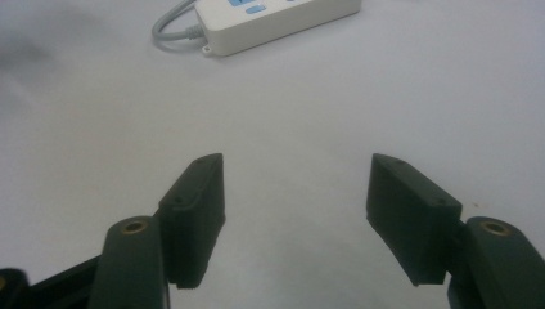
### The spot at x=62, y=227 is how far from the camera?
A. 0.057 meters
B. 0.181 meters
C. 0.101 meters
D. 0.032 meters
B. 0.181 meters

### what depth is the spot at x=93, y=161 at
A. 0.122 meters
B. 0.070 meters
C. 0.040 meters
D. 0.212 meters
D. 0.212 meters

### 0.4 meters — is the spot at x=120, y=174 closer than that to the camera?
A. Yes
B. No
A. Yes

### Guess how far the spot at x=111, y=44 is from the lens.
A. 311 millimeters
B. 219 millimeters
A. 311 millimeters

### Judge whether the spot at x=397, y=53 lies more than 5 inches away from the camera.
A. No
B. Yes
B. Yes

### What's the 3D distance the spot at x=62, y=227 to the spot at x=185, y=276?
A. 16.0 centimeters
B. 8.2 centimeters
A. 16.0 centimeters

